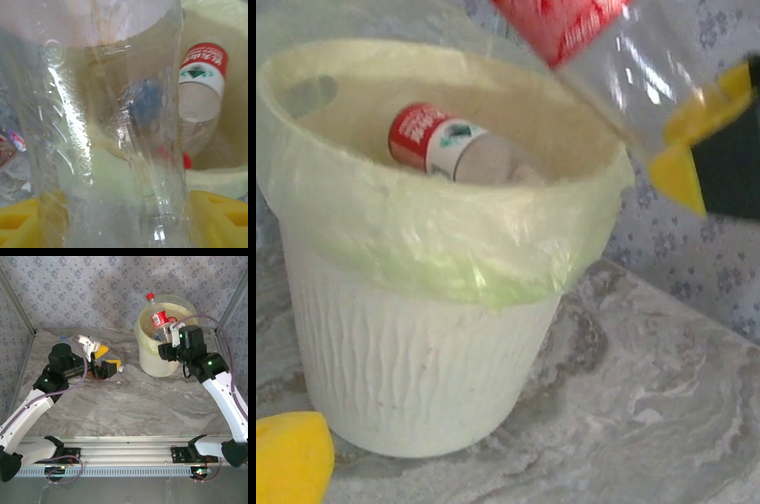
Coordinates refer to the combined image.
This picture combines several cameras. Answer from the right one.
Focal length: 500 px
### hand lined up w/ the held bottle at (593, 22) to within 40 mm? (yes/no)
No

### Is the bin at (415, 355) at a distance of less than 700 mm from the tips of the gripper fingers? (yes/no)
Yes

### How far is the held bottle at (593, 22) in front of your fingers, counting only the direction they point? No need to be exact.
Around 178 mm to go.

